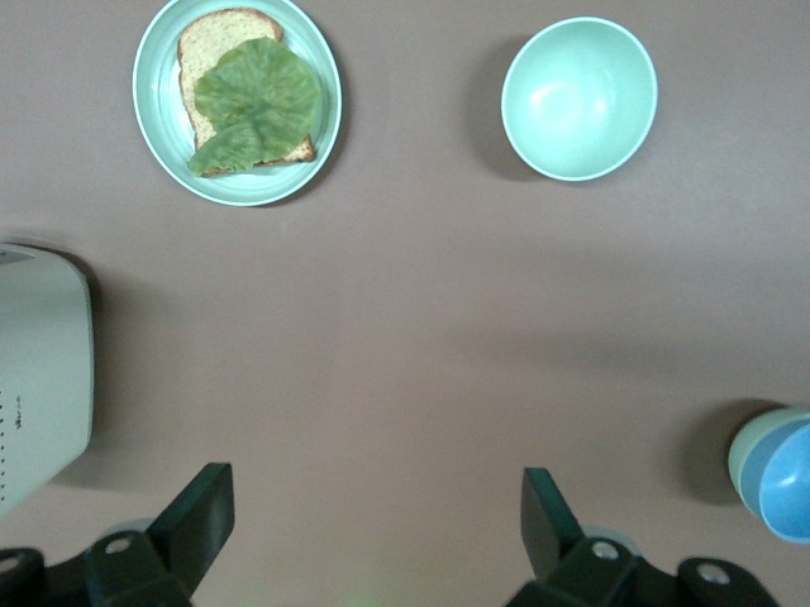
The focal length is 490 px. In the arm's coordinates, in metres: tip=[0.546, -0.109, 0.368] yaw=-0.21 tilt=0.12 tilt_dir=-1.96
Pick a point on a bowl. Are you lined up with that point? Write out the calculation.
Bowl: at (580, 85)
Spot straight below the gripper: (406, 294)
Gap right in the picture ≈ 0.169 m
Gap up in the picture ≈ 0.205 m
Picture right, in the arm's axes = (cos(yaw), sin(yaw)) = (cos(-0.21), sin(-0.21)) = (0.978, -0.208)
Picture up, in the arm's axes = (-sin(yaw), cos(yaw)) = (0.208, 0.978)
Move = gap right · picture right + gap up · picture up = 0.169 · (0.978, -0.208) + 0.205 · (0.208, 0.978) = (0.208, 0.165) m
New position = tip + move = (0.546, -0.109) + (0.208, 0.165) = (0.754, 0.056) m
Distance to move = √(0.208² + 0.165²) = 0.265 m
Lined up (within 0.02 m)? 0.265 ≥ 0.02, so no
